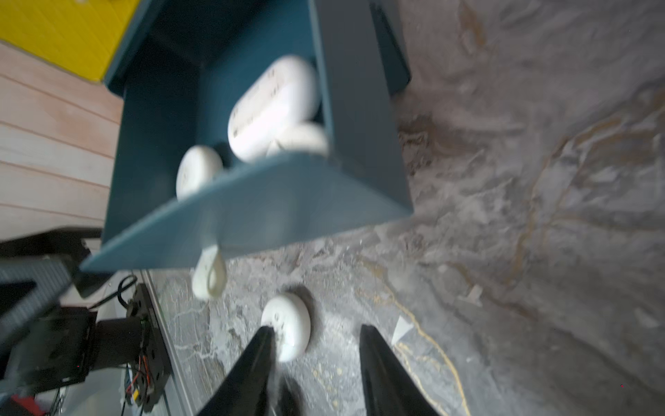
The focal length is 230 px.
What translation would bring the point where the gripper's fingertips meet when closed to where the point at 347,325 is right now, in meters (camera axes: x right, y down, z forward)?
(0.021, 0.035, 0.081)

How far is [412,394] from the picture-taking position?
0.061m

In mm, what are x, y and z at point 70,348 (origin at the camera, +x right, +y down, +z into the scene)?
(-290, 157, 270)

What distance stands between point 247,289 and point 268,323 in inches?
2.75

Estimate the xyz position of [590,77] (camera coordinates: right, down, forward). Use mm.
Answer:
(143, -63, 122)

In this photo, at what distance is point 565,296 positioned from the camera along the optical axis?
0.112 meters

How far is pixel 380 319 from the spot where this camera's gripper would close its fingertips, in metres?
0.083

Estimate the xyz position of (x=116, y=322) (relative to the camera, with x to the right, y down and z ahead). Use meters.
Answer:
(-0.294, 0.160, 0.337)

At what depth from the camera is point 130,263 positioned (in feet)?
0.462

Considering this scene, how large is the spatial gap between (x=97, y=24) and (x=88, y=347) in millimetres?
348

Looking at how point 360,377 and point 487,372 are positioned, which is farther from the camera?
point 360,377

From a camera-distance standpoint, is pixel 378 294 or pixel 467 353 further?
pixel 378 294

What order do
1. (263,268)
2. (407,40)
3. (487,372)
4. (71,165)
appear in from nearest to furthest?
(487,372)
(407,40)
(263,268)
(71,165)

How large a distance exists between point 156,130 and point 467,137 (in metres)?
0.238

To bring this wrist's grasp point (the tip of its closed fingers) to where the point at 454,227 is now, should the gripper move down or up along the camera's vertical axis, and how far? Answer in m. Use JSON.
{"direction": "up", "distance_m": 0.037}

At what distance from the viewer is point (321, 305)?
19.4 cm

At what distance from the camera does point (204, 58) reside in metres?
0.219

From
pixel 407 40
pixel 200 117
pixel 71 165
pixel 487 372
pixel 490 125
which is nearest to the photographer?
pixel 487 372

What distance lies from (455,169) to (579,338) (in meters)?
0.096

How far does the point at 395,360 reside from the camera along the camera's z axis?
0.239ft

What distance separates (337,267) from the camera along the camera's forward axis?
19.3 centimetres

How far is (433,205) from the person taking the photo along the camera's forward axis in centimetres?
15.7

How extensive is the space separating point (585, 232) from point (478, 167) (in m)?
0.056

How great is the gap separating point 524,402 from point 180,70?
324 millimetres

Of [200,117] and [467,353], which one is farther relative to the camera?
[200,117]

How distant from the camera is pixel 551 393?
0.354 ft

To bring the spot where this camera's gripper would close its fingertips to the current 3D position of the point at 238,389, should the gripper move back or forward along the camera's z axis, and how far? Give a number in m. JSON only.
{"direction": "back", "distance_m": 0.033}
